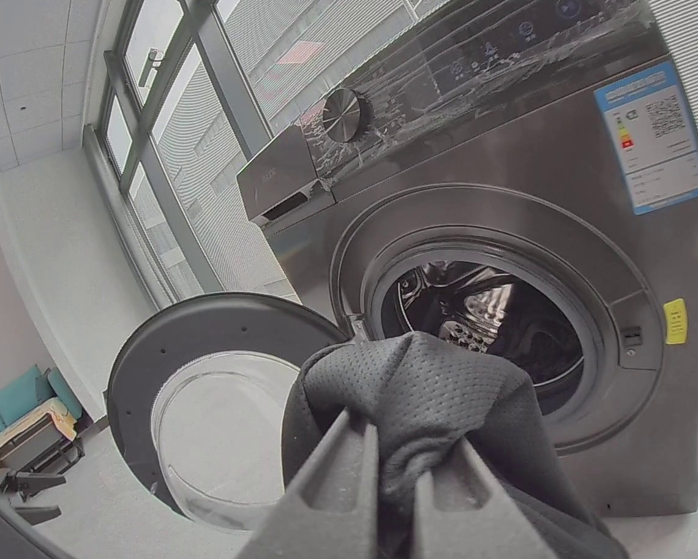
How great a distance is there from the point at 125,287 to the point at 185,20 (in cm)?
302.0

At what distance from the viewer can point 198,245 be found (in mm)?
2597

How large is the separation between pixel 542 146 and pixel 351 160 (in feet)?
0.659

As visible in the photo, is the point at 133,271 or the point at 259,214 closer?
the point at 259,214

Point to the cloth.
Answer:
(423,398)

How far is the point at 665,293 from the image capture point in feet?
0.682

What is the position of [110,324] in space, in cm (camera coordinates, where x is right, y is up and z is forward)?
(-262.5, -58.6, 314.7)

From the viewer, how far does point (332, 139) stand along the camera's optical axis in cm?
33.1

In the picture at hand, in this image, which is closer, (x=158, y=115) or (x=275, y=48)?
(x=275, y=48)

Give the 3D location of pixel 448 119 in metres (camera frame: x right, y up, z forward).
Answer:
(0.087, 0.141, 0.250)

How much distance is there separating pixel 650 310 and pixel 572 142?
182 millimetres

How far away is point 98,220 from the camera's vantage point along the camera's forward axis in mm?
3200

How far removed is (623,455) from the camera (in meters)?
0.325

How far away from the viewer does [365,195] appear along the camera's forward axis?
1.191 ft

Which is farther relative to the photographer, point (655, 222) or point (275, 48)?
point (275, 48)

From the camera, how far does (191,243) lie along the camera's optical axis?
101.75 inches

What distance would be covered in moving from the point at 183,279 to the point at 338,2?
117.38 inches

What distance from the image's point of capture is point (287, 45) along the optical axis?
3.838ft
